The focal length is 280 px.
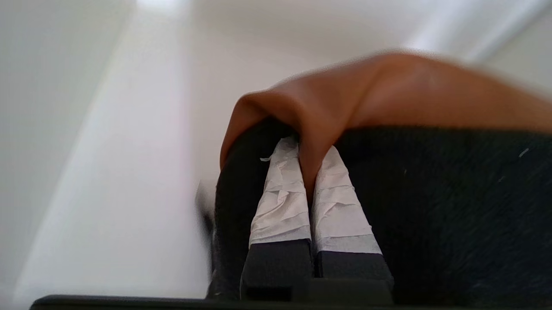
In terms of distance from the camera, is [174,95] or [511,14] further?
[511,14]

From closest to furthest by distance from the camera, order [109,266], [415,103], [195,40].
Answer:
[415,103] → [109,266] → [195,40]

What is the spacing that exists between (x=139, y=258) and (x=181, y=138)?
159mm

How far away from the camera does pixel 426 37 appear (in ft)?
2.036

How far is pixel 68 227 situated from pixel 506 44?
0.877m

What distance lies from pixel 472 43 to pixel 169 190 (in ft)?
2.346

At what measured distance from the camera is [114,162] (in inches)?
12.10

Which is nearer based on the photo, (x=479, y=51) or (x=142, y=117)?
(x=142, y=117)

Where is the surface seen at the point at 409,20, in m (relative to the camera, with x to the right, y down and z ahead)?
(0.272, -0.288, 0.583)

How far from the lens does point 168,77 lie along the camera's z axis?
1.415 ft

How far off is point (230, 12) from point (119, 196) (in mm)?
419

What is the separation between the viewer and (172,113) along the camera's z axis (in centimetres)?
39.5

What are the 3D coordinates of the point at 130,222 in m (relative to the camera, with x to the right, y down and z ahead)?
(-0.147, 0.064, 0.282)

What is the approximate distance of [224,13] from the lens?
1.804 feet

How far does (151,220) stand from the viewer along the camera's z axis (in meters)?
0.290

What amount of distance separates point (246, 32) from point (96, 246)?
1.548 feet

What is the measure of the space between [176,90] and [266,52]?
225mm

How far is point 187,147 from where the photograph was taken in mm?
362

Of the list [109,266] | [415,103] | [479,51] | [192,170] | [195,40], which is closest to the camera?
[415,103]

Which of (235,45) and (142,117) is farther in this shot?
(235,45)

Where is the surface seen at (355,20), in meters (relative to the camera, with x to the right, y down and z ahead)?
(0.160, -0.283, 0.576)

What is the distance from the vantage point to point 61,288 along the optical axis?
9.38 inches

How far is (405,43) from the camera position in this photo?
629 millimetres
